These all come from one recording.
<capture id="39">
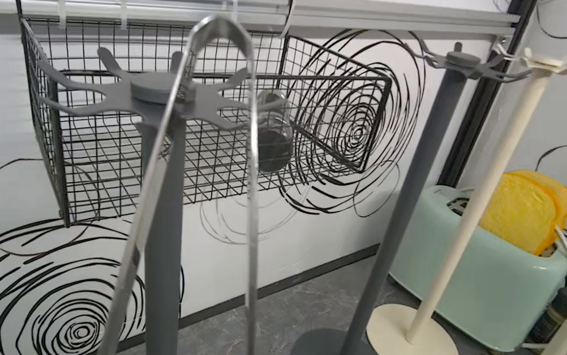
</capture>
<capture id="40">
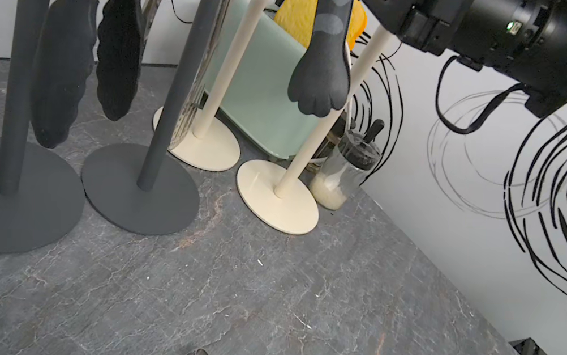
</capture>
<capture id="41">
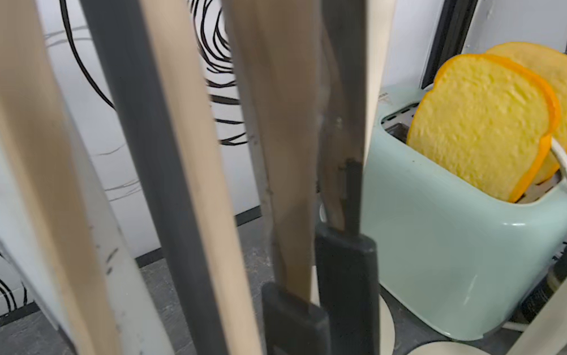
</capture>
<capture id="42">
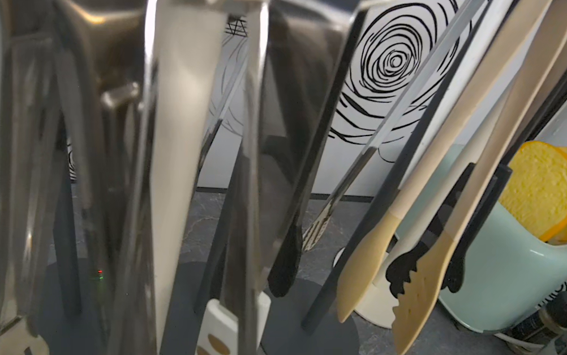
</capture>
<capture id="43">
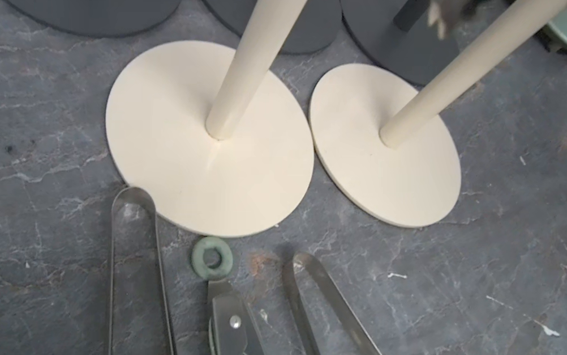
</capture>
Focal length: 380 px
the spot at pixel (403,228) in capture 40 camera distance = 0.767 meters.
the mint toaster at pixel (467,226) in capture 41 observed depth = 0.328 meters.
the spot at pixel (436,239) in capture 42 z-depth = 0.304 meters.
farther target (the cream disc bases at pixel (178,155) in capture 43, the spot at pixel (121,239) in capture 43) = The cream disc bases at pixel (178,155) in capture 43.
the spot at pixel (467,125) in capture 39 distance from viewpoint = 0.825 meters.
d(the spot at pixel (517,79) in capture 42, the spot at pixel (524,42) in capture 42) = 0.027 meters.
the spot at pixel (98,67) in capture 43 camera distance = 0.235 meters.
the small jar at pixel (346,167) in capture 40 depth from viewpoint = 0.589 meters.
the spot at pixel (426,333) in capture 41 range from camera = 0.417 meters.
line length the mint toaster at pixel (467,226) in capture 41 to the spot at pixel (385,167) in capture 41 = 0.085 meters.
